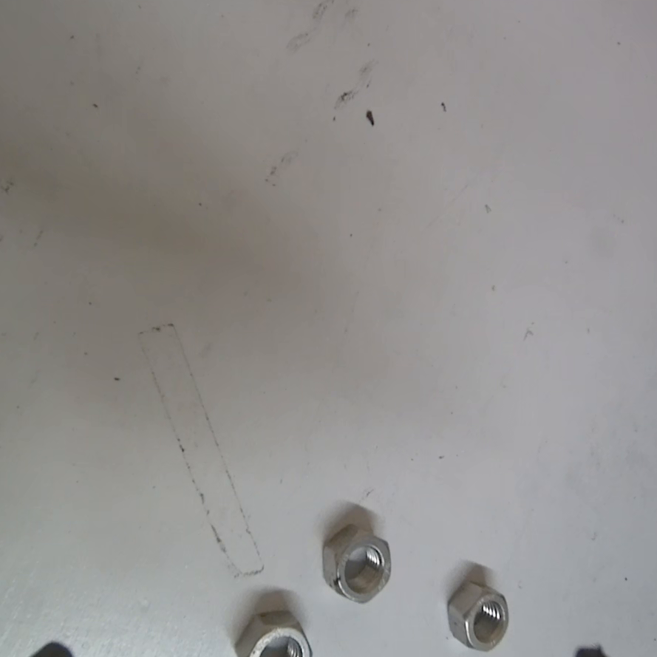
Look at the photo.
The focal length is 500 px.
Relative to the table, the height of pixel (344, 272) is 0.0 in.
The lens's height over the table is 6.9 in.
